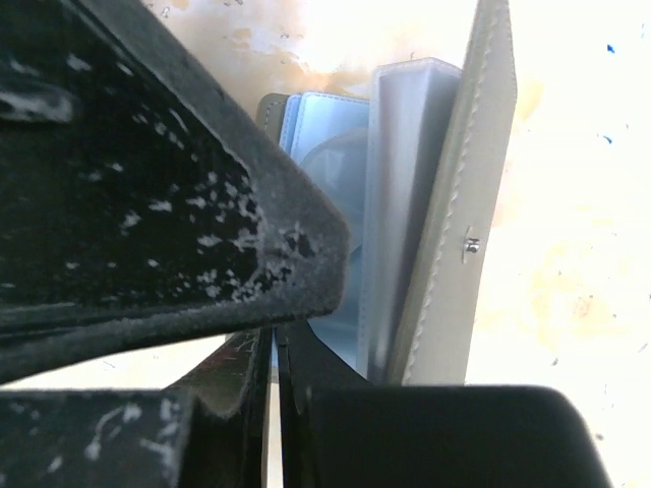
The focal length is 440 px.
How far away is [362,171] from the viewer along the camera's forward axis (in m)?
0.14

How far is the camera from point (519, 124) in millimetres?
169

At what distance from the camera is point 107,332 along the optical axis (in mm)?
42

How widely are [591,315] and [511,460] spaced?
160 mm

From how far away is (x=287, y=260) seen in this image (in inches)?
1.94

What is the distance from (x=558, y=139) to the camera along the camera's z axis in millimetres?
170

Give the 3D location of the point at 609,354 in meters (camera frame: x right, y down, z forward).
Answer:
(0.103, 0.040, 0.167)

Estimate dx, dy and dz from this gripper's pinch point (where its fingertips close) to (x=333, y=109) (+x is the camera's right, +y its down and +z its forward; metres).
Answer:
(0.018, -0.068, 0.004)

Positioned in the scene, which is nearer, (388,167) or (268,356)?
(268,356)

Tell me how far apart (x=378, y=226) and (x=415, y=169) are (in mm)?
18

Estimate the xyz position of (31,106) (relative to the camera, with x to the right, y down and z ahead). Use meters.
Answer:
(-0.025, -0.012, 0.035)

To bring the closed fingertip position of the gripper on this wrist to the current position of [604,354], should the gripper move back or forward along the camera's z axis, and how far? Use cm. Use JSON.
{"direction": "forward", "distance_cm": 1.9}

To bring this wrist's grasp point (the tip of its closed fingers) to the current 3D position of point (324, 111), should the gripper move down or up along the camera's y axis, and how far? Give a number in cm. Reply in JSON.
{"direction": "up", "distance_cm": 6.7}

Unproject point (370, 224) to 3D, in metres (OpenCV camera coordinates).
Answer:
(0.012, -0.005, 0.122)

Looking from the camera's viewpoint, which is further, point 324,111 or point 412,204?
point 324,111

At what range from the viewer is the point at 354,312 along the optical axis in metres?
0.13

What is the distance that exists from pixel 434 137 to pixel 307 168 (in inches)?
1.84

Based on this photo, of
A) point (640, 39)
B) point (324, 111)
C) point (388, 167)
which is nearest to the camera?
point (388, 167)

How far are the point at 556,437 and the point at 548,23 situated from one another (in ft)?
0.60

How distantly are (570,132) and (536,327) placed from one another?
0.07 metres

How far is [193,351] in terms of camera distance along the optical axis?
15.8 centimetres

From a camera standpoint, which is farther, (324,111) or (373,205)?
(324,111)

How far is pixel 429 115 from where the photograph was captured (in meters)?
0.11

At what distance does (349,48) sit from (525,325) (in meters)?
0.12

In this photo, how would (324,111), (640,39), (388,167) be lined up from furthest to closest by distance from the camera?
(640,39)
(324,111)
(388,167)

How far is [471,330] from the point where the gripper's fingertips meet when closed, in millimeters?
67

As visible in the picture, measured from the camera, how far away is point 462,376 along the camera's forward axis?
154 millimetres
